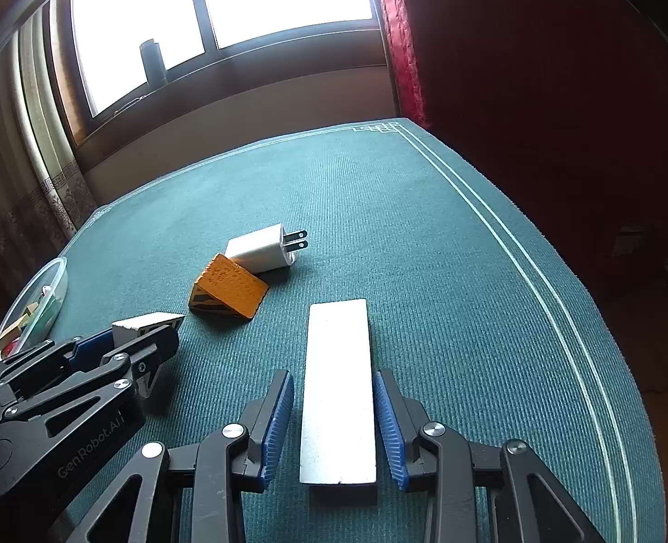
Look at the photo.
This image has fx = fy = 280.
Of the two, the short block seen at column 144, row 322 and the long white block seen at column 338, row 385, the farther is the short block.
The distance from the short block seen at column 144, row 322 to the surface at column 571, row 233 is 77.0 cm.
Depth comparison of the surface at column 562, row 289 and the surface at column 494, row 125: the farther is the surface at column 494, row 125.
Straight-line distance, the long white block seen at column 338, row 385 to the surface at column 190, row 229: 25.2 cm.
The range offset of the surface at column 190, row 229 beyond the surface at column 504, row 238 is 9.3 cm.
Going straight from the surface at column 504, row 238 to the surface at column 494, row 125 covers 39.5 cm.
The range from the camera to the surface at column 406, row 165 is 30.4 cm.
